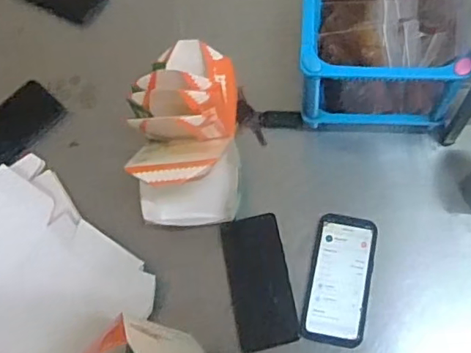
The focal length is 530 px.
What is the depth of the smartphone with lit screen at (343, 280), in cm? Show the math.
Opposite edges: (350, 216), (327, 344)
True span ≈ 17.2 cm
Apparent span = √((350 - 327)² + (344 - 216)²) = 130 px
Depth = focal length · true span / apparent span = 530 · 17.2 / 130 = 70.1 cm
